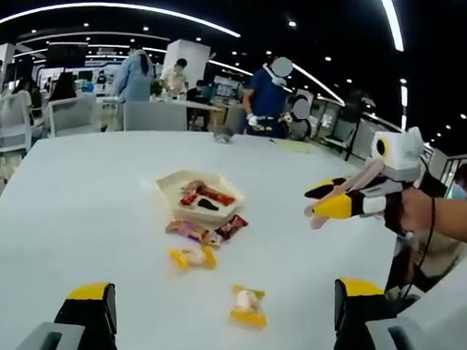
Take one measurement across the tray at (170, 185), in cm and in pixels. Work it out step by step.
Actual size ≈ 20.1 cm
Edges: (160, 192), (241, 204)
Size in pixels = √((241 - 160)² + (204 - 192)²) = 82 px
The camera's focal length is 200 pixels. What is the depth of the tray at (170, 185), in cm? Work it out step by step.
Depth = focal length × actual size / size in pixels = 200 × 20.1 / 82 = 49.0 cm
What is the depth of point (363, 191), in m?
0.203
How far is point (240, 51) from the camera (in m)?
4.778
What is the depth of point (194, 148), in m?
0.858
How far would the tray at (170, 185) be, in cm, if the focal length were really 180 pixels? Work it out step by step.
Depth = focal length × actual size / size in pixels = 180 × 20.1 / 82 = 44.1 cm
